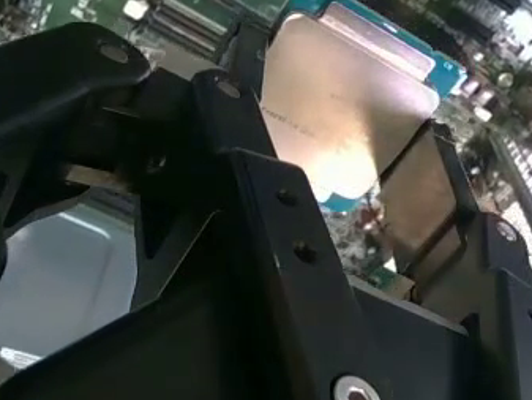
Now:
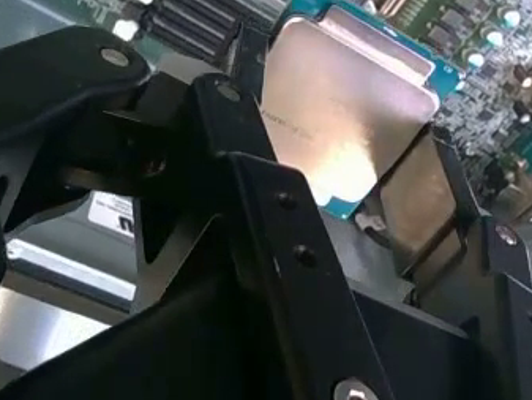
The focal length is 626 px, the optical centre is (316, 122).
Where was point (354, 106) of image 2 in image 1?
moved
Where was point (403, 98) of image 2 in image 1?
moved
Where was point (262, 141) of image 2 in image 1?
on the gripper
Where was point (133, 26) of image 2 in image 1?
hidden
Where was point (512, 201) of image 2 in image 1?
hidden
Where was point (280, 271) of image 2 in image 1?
on the gripper
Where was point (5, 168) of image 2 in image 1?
on the gripper
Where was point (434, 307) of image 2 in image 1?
on the gripper
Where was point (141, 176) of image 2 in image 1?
on the gripper
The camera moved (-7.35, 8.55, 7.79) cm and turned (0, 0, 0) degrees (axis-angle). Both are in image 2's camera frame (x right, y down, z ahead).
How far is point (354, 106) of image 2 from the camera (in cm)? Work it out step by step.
Match in image 1: it moved, so can't triangulate
Depth by eye ≈ 14.5 cm
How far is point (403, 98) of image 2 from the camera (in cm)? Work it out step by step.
Match in image 1: it moved, so can't triangulate
Depth by eye ≈ 14.4 cm
